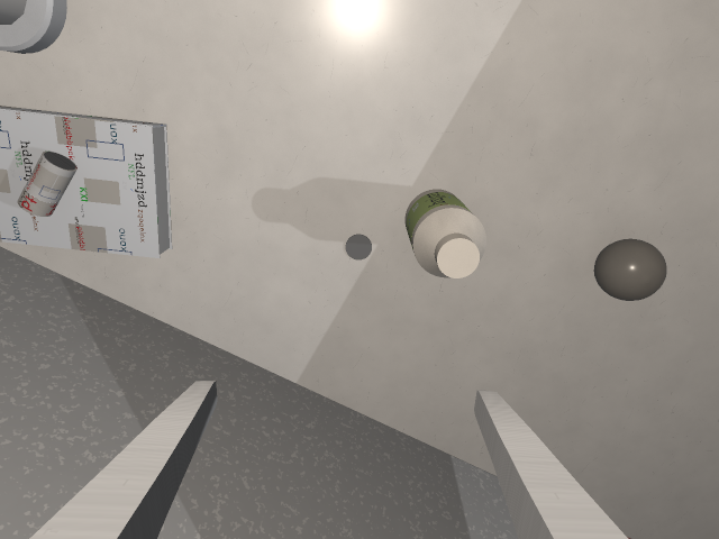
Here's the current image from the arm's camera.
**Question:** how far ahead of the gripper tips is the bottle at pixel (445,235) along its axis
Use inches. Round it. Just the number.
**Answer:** 9

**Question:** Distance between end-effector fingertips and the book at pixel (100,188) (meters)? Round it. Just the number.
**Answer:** 0.38

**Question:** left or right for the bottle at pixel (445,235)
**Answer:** right

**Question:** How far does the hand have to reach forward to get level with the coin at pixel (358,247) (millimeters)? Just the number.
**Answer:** 329

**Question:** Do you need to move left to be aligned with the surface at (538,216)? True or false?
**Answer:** False

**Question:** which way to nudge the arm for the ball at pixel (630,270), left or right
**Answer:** right

